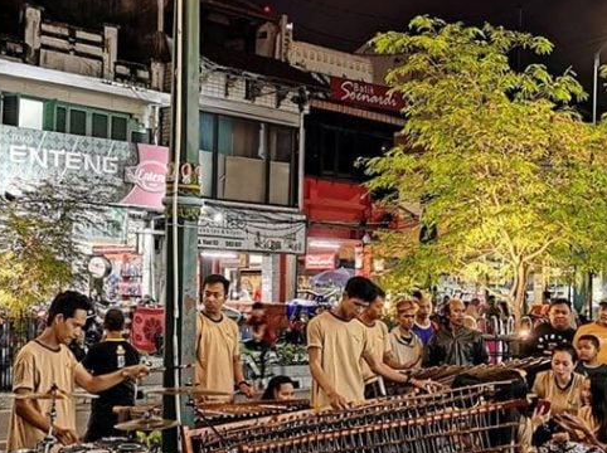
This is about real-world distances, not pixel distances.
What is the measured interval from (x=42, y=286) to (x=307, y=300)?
13.5m

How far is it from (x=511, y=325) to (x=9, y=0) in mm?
19231

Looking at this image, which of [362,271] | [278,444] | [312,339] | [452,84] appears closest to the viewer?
[278,444]

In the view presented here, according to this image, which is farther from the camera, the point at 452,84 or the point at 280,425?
the point at 452,84

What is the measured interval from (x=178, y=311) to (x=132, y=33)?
24848 millimetres

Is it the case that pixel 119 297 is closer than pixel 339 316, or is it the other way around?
pixel 339 316

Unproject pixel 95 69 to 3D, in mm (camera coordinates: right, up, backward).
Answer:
(-6070, 4538, -26937)

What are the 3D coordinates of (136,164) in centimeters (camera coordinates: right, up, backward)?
(-497, 184, -2744)

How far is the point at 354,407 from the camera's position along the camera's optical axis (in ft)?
24.9

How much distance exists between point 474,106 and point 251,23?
18.9m

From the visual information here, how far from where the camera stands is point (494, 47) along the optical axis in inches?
680

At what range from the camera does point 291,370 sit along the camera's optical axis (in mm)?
21600

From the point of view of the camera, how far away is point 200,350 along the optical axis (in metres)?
8.72

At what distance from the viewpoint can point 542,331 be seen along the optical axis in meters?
12.7

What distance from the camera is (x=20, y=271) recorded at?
2171cm

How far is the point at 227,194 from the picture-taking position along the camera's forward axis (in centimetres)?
3167

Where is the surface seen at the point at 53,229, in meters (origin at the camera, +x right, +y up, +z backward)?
(-6.18, -0.08, -22.56)

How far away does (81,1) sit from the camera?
31509mm

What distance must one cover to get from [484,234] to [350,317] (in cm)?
851

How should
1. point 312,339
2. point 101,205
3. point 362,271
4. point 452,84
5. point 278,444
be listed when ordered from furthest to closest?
point 362,271 > point 101,205 > point 452,84 > point 312,339 > point 278,444

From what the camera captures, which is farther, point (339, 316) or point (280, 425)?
point (339, 316)

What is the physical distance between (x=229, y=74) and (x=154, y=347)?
11935mm

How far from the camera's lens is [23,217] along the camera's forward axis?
2291 cm
